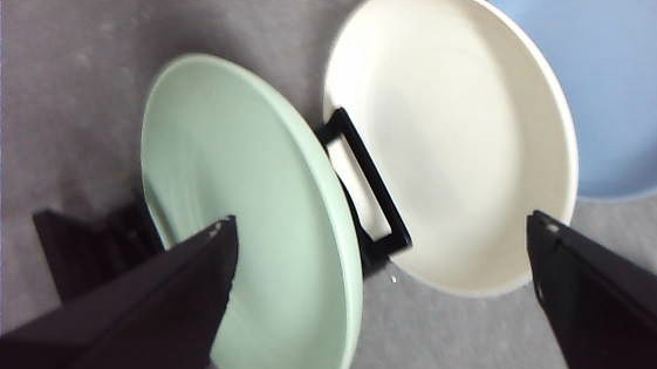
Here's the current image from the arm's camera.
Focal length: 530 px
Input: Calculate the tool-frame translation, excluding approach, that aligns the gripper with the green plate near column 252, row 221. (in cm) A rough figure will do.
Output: Left by 8cm, then down by 9cm
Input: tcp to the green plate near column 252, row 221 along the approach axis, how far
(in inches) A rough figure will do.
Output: Approx. 6in
